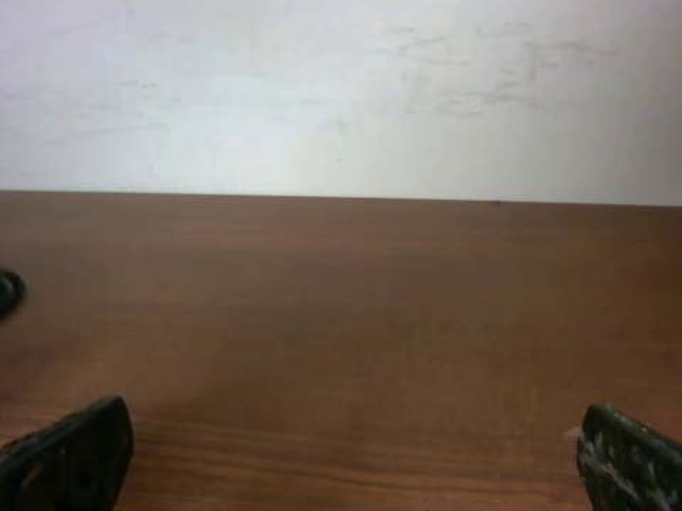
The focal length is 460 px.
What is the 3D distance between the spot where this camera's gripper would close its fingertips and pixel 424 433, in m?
0.22

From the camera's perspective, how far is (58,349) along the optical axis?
382 millimetres

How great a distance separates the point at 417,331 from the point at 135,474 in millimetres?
226

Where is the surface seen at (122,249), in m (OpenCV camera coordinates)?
(-0.245, -0.007, 0.529)

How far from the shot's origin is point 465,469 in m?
0.27

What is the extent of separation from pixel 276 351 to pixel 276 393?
0.05 meters

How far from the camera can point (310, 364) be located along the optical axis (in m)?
0.36

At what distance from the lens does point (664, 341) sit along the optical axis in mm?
363

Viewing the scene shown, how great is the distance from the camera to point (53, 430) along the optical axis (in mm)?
77

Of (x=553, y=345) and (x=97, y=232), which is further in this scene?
(x=97, y=232)

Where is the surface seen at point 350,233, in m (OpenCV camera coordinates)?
(0.012, -0.026, 0.544)

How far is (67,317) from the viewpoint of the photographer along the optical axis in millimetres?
420

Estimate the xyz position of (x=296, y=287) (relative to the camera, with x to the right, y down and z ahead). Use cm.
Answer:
(-4.2, 3.1, 44.9)

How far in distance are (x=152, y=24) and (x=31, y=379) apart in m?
0.42

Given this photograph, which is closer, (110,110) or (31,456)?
(31,456)

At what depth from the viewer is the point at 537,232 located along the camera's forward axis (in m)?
0.53

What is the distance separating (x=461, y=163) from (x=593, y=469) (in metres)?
0.54

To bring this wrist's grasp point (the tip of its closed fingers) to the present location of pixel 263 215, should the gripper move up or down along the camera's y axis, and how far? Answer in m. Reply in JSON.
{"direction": "up", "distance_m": 0.086}

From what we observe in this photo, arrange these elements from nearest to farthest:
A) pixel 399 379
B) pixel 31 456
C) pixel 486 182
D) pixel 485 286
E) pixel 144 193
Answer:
pixel 31 456 → pixel 399 379 → pixel 485 286 → pixel 486 182 → pixel 144 193

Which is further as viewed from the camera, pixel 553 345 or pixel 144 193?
pixel 144 193

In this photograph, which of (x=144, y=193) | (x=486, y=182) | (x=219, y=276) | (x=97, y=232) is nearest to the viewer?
(x=219, y=276)

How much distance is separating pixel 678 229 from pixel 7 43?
85.4cm

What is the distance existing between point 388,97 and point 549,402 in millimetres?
399

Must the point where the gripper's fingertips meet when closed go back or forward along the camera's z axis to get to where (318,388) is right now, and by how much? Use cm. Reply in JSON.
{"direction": "forward", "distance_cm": 24.0}

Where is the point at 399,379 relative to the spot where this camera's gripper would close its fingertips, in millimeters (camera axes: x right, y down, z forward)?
(40, 57, 244)

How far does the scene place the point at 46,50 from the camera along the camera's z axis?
58.6 cm

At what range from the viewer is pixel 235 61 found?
566mm
